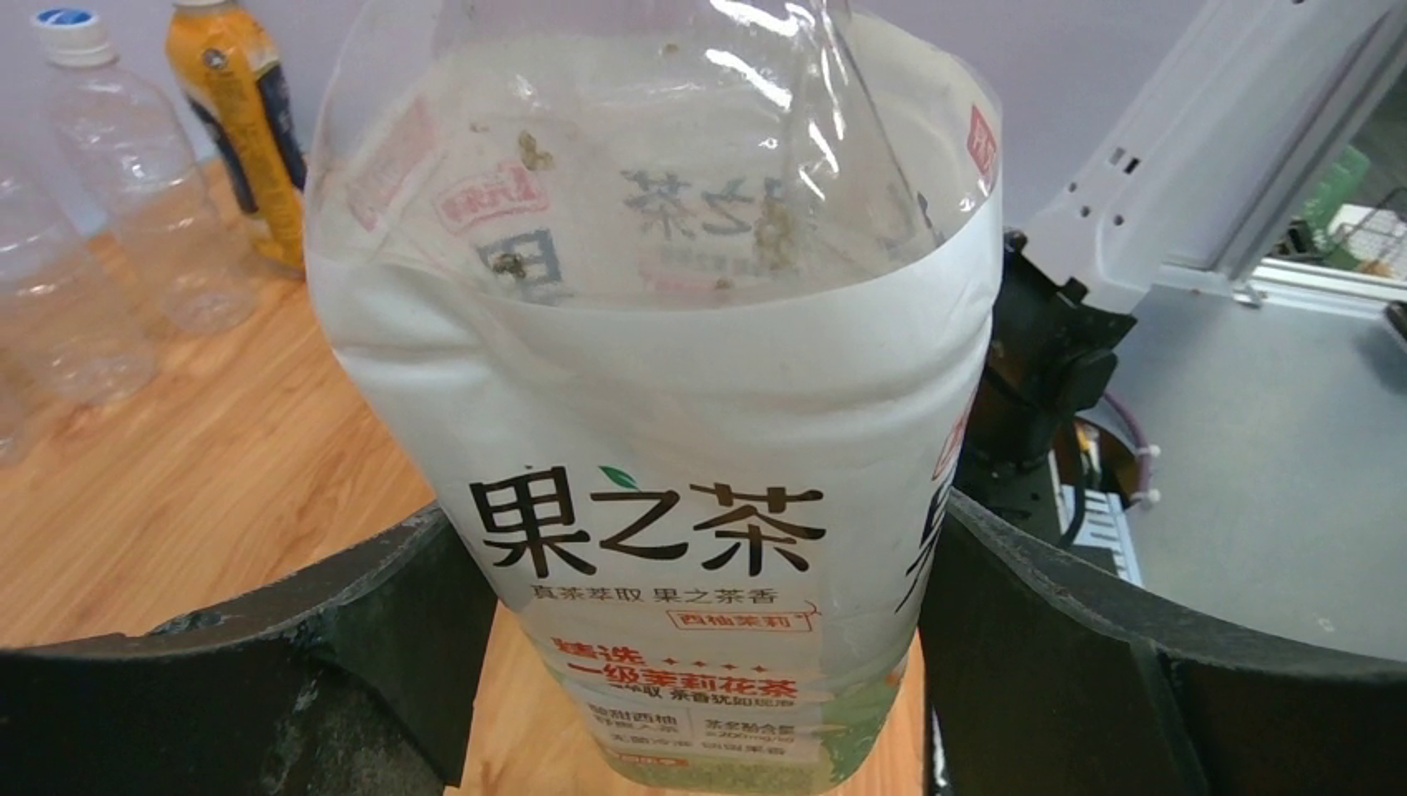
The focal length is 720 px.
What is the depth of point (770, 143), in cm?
7.3
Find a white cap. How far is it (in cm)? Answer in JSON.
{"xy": [75, 42], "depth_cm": 39.7}
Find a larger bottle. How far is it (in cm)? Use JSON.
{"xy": [657, 223], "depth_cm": 7.3}
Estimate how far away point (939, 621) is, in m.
0.125
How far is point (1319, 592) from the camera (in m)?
0.443
